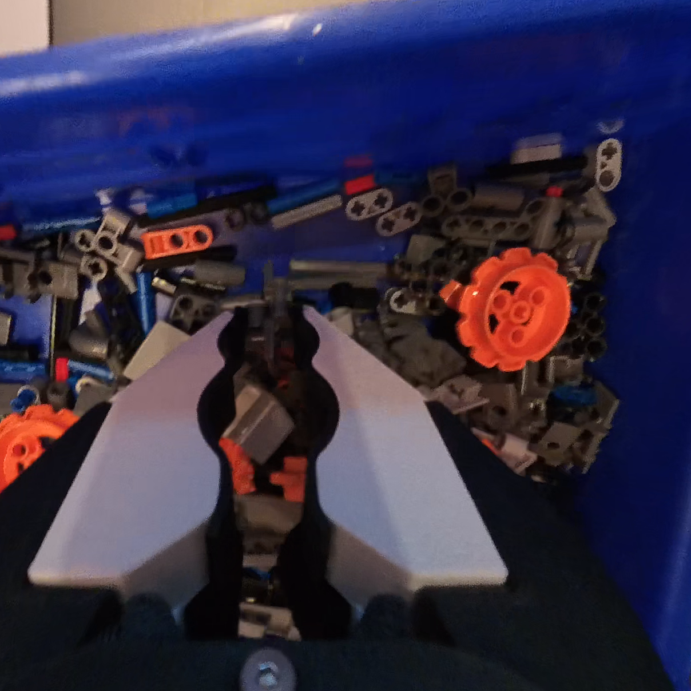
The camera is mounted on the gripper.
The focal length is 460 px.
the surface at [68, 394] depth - 150 mm.
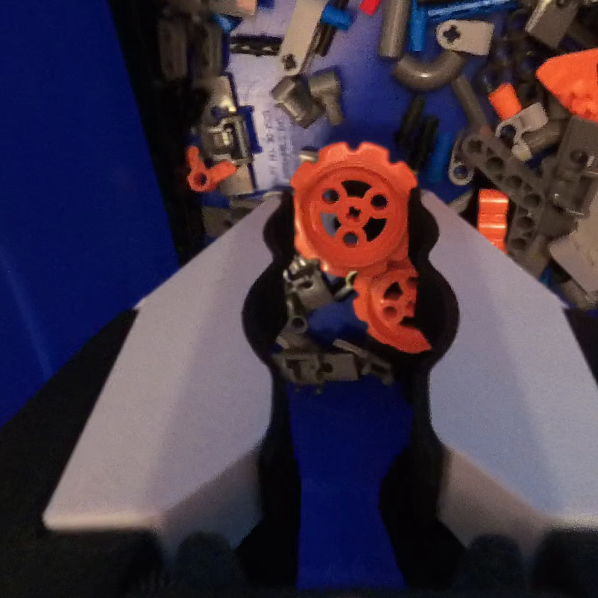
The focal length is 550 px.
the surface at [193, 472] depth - 71 mm.
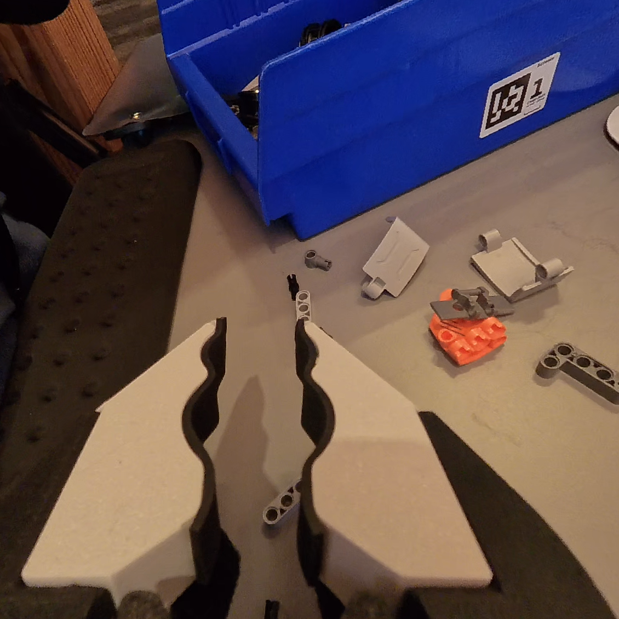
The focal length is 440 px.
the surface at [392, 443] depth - 86 mm.
